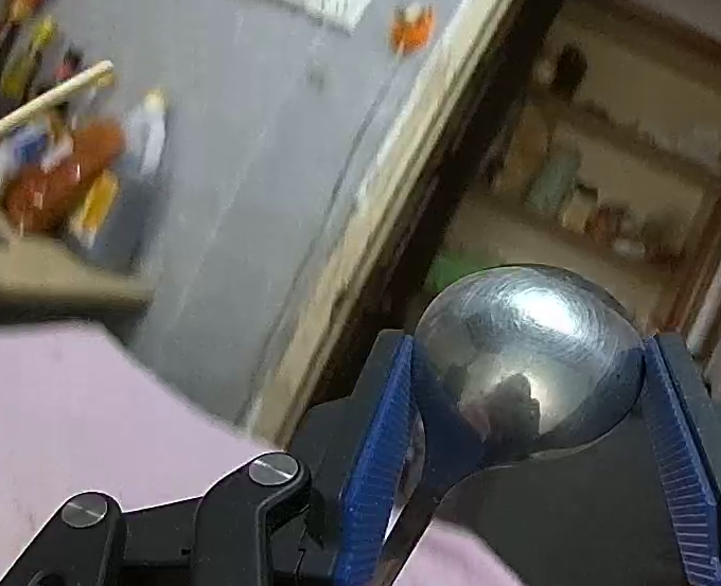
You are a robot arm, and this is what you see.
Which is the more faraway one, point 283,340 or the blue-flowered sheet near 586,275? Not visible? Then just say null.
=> null
